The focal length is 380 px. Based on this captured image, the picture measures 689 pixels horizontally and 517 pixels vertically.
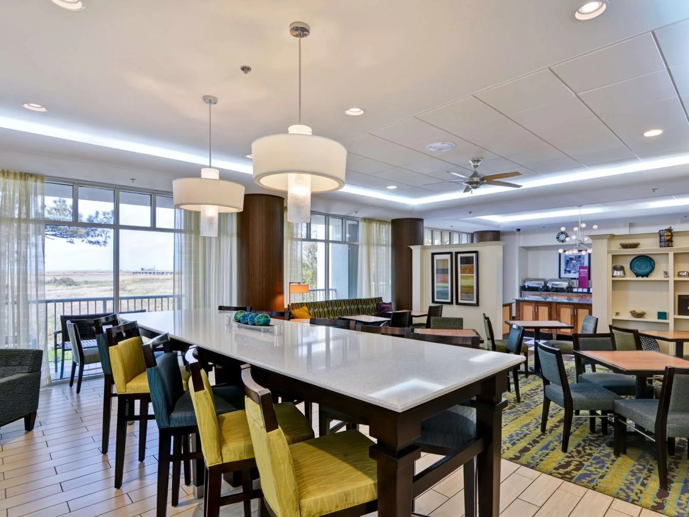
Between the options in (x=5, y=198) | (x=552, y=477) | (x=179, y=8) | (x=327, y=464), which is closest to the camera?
(x=327, y=464)

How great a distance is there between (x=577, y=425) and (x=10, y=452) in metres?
5.00

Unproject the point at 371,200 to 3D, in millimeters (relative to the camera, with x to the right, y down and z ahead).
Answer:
(535, -1133, 7443)

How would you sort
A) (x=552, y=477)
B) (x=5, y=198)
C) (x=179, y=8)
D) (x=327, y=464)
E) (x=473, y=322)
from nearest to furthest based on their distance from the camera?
(x=327, y=464)
(x=179, y=8)
(x=552, y=477)
(x=5, y=198)
(x=473, y=322)

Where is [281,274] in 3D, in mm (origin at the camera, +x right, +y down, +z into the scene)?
(-1170, 291, 7161)

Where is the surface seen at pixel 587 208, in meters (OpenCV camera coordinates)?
(5.81, -1.19, 9.03)

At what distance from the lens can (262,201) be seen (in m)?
6.84

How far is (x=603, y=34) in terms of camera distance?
245cm

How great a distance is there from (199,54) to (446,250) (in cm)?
566

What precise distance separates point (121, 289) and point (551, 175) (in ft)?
22.7

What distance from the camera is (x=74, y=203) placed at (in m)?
5.58

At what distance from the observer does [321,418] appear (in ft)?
7.25

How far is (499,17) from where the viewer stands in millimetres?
2304

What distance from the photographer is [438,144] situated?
15.1 ft

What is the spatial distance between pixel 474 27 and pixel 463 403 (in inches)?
88.5

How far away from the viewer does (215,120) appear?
396 cm

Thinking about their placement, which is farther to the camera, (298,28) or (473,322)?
(473,322)

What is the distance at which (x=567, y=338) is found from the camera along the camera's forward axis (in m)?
7.14

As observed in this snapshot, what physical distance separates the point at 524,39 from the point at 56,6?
2.89 meters

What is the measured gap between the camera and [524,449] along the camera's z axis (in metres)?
3.15

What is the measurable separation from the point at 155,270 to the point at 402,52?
17.1 ft

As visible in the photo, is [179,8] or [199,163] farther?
[199,163]

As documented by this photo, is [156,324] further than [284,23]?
Yes
